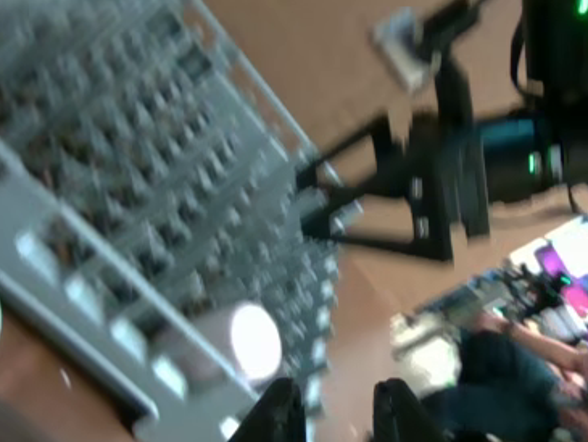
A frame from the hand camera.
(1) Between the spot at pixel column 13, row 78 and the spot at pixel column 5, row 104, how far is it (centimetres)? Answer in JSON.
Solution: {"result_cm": 3.7}
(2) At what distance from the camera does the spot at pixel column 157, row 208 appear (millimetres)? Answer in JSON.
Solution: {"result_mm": 533}
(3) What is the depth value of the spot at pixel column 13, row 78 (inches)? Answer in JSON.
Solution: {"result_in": 18.7}
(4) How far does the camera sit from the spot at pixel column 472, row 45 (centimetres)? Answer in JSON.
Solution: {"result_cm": 77.2}
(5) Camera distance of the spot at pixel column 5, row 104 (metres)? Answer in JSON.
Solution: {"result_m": 0.452}
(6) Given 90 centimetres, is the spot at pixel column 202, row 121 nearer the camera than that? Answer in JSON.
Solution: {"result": true}
